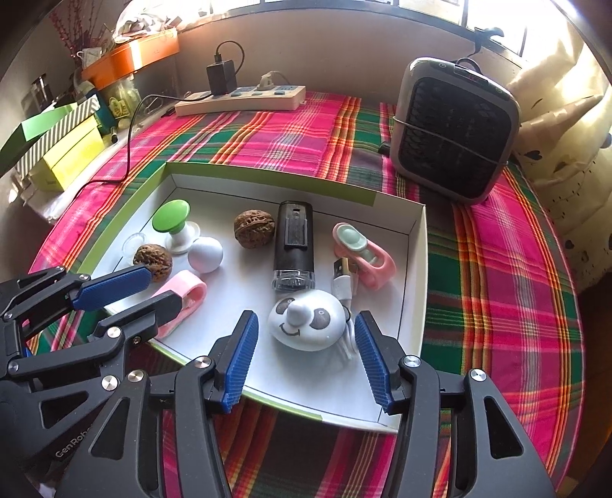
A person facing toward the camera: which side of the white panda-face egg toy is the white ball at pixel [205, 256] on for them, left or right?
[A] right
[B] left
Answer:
A
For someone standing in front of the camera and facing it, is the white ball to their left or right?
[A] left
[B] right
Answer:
B
